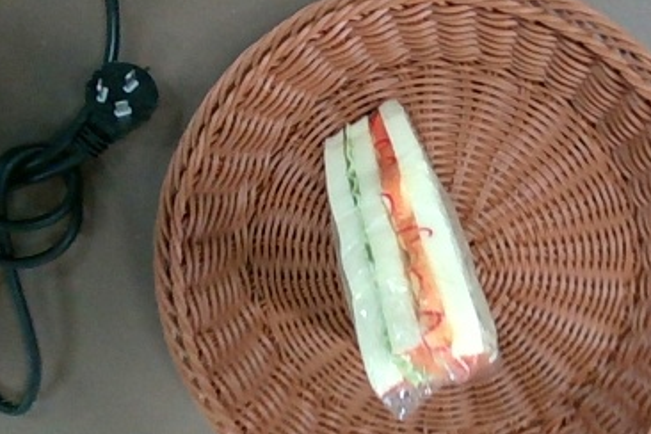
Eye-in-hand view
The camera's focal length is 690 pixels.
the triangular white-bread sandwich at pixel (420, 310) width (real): 5.5 cm
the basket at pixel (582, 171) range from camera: 37.0 cm
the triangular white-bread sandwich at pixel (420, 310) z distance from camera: 28.2 cm
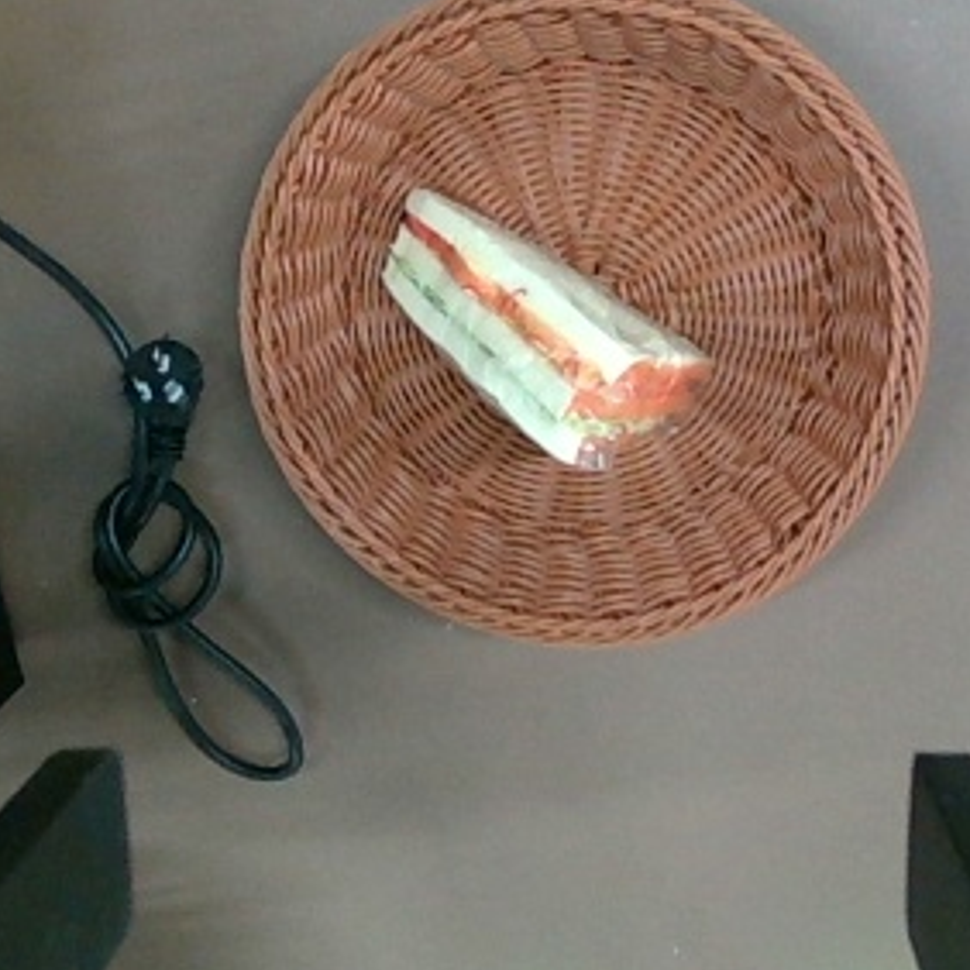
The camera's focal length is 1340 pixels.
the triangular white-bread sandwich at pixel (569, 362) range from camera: 50.3 cm
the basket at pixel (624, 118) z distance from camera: 58.6 cm
